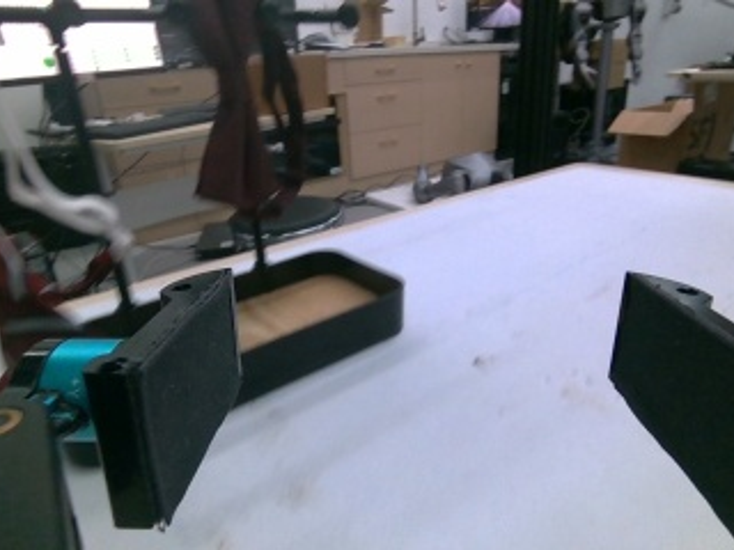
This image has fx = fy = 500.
deeper of the surface at (519, 108) and the surface at (485, 214)	surface at (519, 108)
farther from viewpoint the surface at (599, 202) vs the surface at (654, 46)	surface at (654, 46)
camera-nearest of the surface at (448, 120) and the surface at (340, 79)	surface at (340, 79)
the surface at (212, 49) camera depth (meters)	0.24
measured distance the surface at (599, 202) to the surface at (340, 79) (meters)	2.53
